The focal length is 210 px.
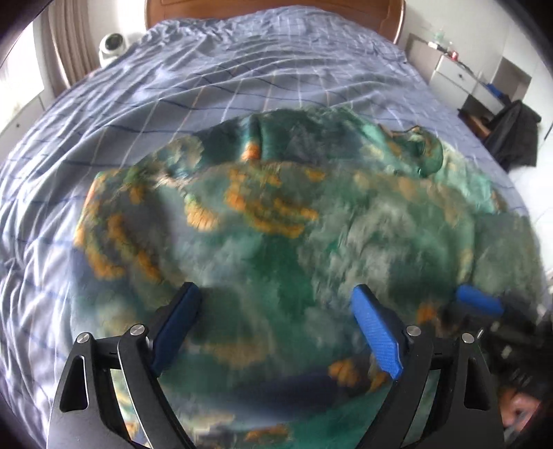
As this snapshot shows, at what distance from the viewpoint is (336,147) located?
0.197 metres

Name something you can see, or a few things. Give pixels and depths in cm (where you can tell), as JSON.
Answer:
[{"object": "green garment", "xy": [276, 221], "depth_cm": 13.4}, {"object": "white drawer cabinet", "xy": [459, 74]}]

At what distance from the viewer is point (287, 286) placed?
0.383 ft

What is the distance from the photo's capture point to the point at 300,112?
0.210m

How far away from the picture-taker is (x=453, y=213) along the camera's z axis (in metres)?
0.137

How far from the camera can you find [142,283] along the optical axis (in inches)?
4.23

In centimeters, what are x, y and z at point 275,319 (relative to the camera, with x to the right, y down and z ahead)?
(0.1, 4.8, 10.7)

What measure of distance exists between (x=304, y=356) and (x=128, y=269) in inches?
4.48

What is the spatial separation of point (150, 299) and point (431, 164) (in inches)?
12.99

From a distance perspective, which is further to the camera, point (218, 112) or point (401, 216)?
point (218, 112)

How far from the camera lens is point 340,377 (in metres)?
0.091

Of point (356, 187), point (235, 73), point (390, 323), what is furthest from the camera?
point (235, 73)

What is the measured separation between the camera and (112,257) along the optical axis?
0.107m

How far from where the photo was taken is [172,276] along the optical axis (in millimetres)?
117

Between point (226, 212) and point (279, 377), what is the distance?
0.332ft

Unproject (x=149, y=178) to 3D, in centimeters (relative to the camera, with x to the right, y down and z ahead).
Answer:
(-10.1, -4.1, 15.0)

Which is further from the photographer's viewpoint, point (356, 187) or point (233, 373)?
point (356, 187)

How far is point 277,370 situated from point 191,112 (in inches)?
11.61
